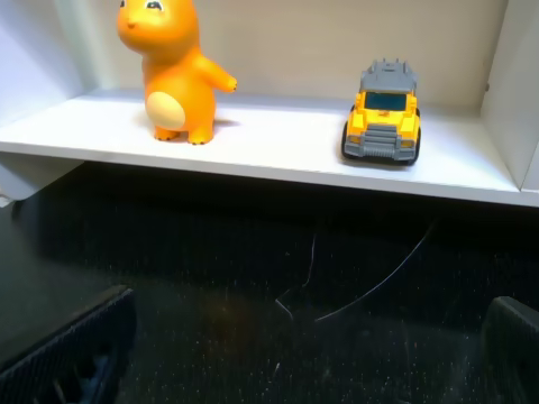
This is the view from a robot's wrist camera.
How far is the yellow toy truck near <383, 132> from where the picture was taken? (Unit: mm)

280 mm

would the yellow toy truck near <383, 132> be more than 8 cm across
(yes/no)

no

